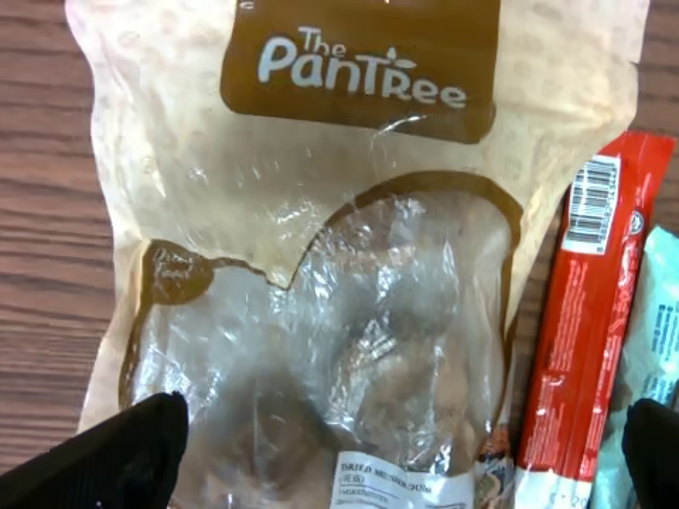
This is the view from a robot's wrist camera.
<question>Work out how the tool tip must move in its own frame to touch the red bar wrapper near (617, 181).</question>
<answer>Right 6.8 cm, up 3.0 cm, forward 7.3 cm</answer>
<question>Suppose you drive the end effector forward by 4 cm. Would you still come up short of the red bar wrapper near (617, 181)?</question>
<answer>Yes</answer>
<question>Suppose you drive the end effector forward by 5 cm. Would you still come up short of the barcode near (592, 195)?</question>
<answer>Yes</answer>
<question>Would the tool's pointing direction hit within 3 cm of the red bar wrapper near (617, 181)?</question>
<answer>No</answer>
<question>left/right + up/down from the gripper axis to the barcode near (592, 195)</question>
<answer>Right 5.9 cm, up 2.6 cm</answer>
